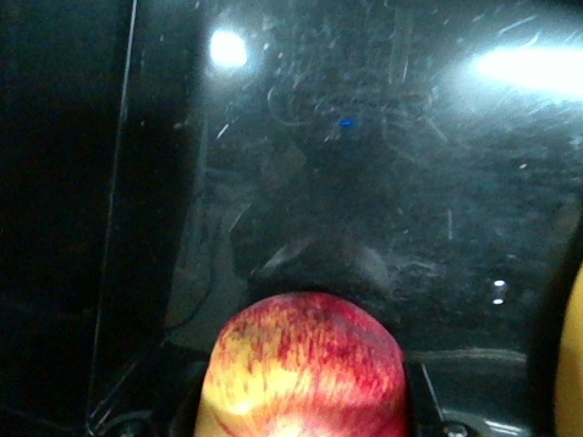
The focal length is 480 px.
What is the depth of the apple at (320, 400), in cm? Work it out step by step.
Real span ~ 5.7 cm
Opposite edges: (199, 400), (406, 400)
Span in pixels = 406 - 199 = 207 px
Distance from the camera = focal length * real span / span in pixels = 480 * 5.7 / 207 = 13.2 cm
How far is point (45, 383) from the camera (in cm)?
17.2
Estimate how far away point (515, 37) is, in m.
0.156
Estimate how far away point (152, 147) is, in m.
0.172
